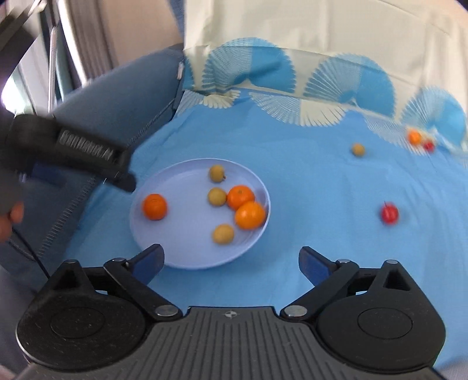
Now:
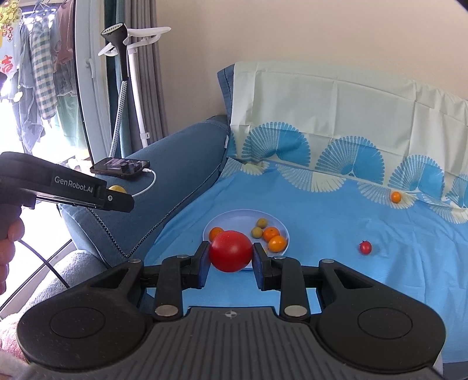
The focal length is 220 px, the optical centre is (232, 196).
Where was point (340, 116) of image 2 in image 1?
[333, 28]
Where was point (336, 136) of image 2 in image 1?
[330, 53]
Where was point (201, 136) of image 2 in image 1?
[143, 66]
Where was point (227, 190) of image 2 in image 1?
[180, 132]
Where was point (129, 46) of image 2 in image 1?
out of view
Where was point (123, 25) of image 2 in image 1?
out of view
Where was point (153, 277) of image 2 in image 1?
on the gripper
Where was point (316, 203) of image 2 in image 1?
[309, 142]
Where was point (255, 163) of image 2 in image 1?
[221, 93]
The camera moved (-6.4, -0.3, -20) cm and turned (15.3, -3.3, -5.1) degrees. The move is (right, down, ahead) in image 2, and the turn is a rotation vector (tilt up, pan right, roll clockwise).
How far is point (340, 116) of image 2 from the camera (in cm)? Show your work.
Same point in image 1: (333, 28)
Lens distortion: too large to triangulate
Depth ≈ 65.9 cm
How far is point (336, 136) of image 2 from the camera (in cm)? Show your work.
Same point in image 1: (330, 53)
Lens distortion: too large to triangulate
Depth ≈ 68.7 cm
